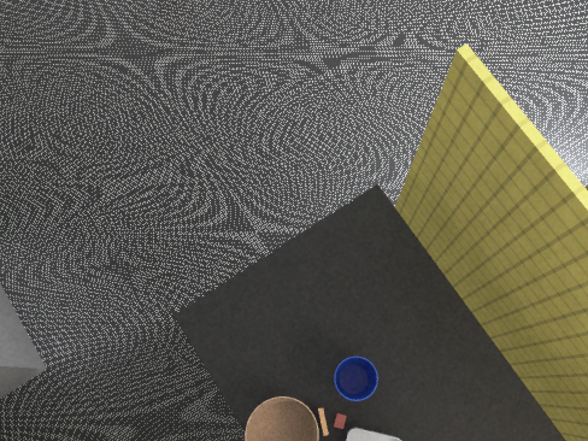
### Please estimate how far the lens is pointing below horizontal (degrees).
about 72 degrees

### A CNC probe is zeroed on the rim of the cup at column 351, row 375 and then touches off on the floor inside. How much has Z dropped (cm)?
about 10.2 centimetres

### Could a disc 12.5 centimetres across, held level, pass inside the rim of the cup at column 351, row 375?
nope

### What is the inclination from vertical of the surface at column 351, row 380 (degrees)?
about 90 degrees

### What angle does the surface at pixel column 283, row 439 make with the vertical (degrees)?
about 90 degrees

